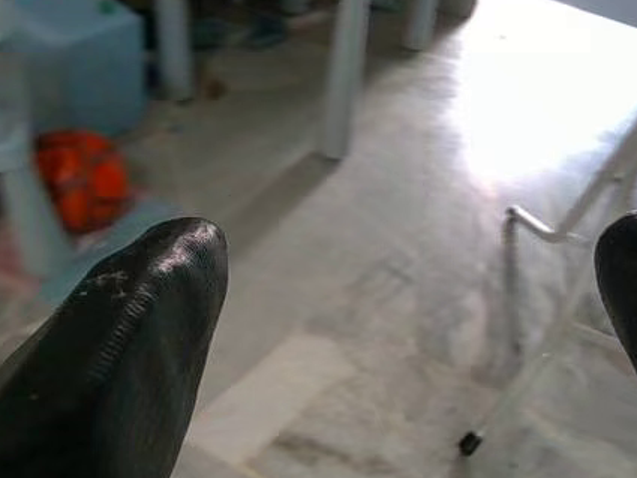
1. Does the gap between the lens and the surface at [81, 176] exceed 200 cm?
No
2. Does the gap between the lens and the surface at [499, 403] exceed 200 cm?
No
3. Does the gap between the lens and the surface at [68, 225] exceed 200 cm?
No
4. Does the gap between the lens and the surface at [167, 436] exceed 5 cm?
Yes
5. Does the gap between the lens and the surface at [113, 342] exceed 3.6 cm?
Yes
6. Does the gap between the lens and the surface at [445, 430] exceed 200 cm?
No
